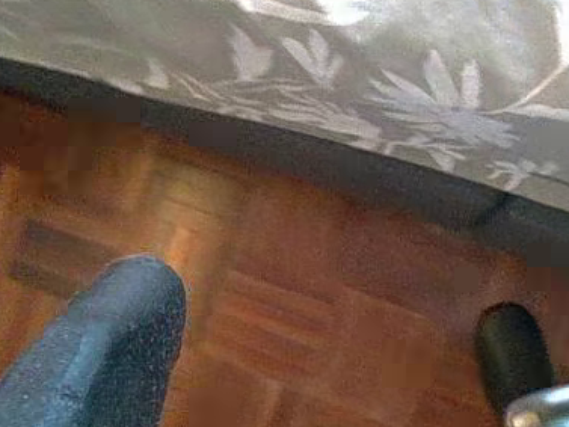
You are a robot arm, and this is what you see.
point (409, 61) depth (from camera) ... 29.3 centimetres
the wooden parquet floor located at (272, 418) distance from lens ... 67.8 centimetres
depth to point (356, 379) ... 66.6 centimetres
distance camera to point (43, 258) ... 75.1 centimetres
